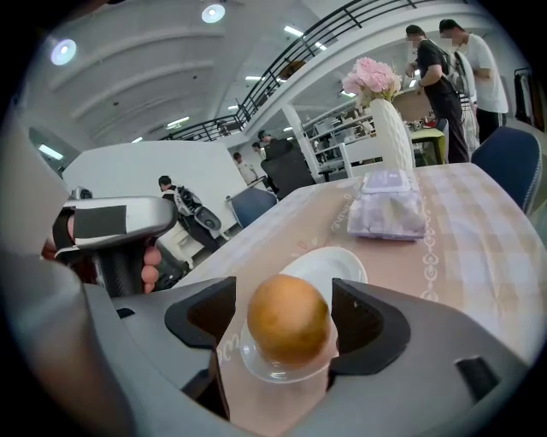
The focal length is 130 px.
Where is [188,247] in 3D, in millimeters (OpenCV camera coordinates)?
(-1685, 562, 2113)

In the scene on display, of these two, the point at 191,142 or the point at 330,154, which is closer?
the point at 191,142

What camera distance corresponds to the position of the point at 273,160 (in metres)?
1.309

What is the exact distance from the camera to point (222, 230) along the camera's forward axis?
8.698ft

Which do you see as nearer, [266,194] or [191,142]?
[266,194]

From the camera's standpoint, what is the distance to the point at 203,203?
95.17 inches

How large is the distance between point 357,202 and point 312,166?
12.072 feet

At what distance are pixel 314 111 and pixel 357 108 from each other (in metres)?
2.574

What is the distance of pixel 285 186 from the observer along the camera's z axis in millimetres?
1309

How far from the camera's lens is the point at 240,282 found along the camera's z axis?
0.224 metres

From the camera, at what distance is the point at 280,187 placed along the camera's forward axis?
1.302 meters

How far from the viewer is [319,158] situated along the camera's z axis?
3522mm

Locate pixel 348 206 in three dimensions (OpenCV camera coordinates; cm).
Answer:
(15.9, -2.5, 27.1)

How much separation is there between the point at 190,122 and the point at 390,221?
23.327 ft

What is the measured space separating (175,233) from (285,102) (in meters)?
3.878

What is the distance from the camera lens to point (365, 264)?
13.7cm

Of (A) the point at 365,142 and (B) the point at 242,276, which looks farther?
(A) the point at 365,142
